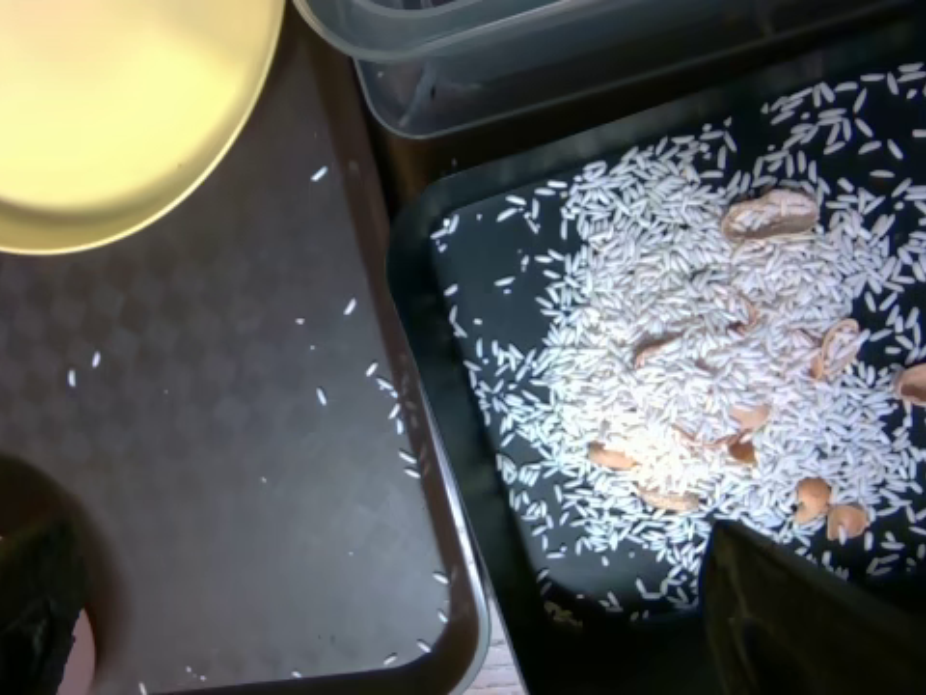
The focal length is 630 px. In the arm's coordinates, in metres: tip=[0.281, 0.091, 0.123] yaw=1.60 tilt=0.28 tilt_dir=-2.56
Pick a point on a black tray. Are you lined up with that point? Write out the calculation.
Black tray: at (606, 659)
Spot straight below the gripper: (437, 383)
Offset right in the picture ≈ 0.064 m
Offset up in the picture ≈ -0.107 m
Picture right, in the arm's axes = (cos(yaw), sin(yaw)) = (cos(1.60), sin(1.60)) = (-0.029, 1.000)
Picture up, in the arm's axes = (-sin(yaw), cos(yaw)) = (-1.000, -0.029)
Move = offset right · picture right + offset up · picture up = 0.064 · (-0.029, 1.000) + (-0.107) · (-1.000, -0.029) = (0.105, 0.067) m
New position = tip + move = (0.281, 0.091) + (0.105, 0.067) = (0.386, 0.158) m
Length of the move = √(0.105² + 0.067²) = 0.125 m
Lined up (within 0.02 m)? 0.125 ≥ 0.02, so no
